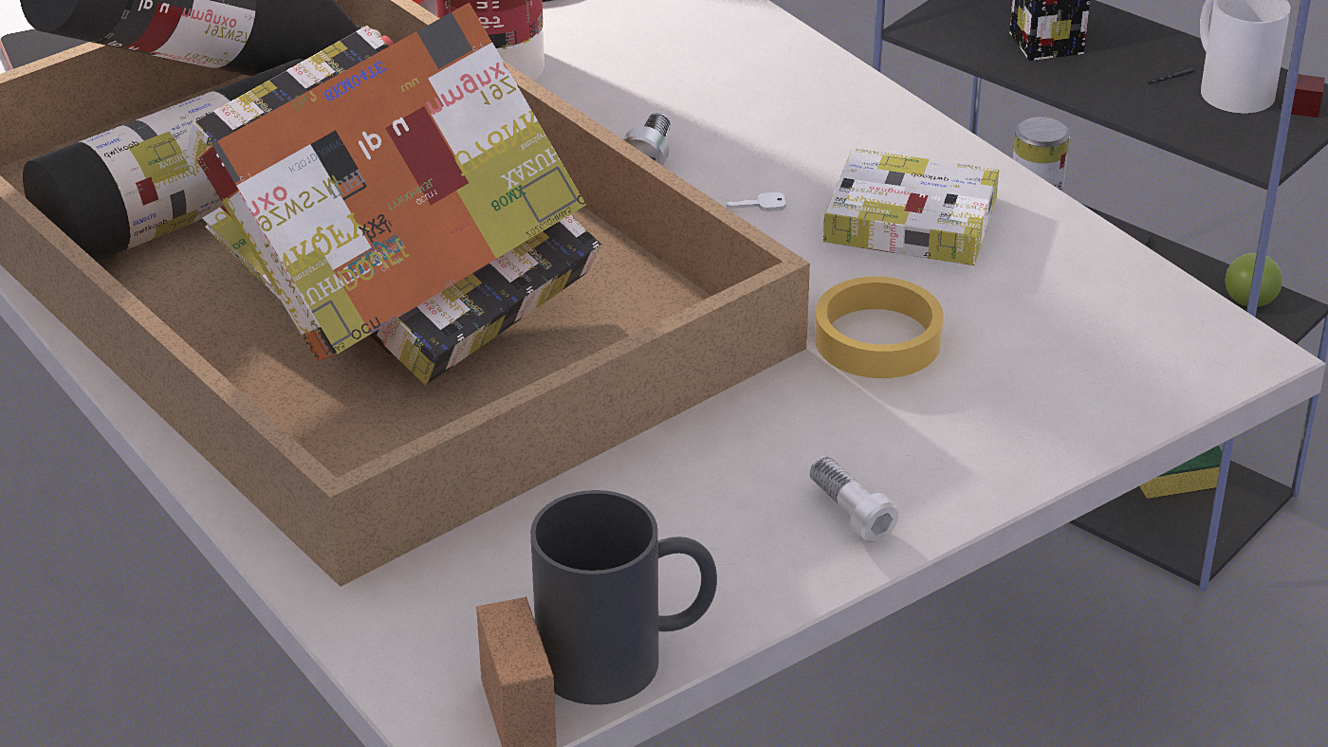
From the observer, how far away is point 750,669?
60.63 inches

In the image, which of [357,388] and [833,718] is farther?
[833,718]

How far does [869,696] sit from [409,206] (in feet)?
4.261

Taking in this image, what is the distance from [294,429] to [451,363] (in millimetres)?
118

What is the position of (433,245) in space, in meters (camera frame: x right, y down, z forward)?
(-0.159, -0.088, 1.699)

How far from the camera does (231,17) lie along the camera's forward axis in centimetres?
189.8

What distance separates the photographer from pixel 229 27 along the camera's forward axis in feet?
6.234

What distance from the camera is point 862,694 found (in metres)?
2.831

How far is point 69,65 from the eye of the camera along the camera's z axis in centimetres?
197.0

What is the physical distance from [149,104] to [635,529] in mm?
749

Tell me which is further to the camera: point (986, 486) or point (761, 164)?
point (761, 164)

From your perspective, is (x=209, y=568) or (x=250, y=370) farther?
(x=209, y=568)

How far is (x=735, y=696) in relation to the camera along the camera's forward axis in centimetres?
282.9

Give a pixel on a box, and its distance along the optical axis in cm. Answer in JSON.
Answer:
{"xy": [516, 674], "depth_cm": 142.9}

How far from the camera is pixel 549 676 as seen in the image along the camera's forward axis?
1.429 metres

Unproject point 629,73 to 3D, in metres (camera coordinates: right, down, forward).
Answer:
(-0.029, -0.254, 2.091)

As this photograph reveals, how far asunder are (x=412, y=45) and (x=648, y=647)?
18.74 inches

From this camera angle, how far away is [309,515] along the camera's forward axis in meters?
1.575
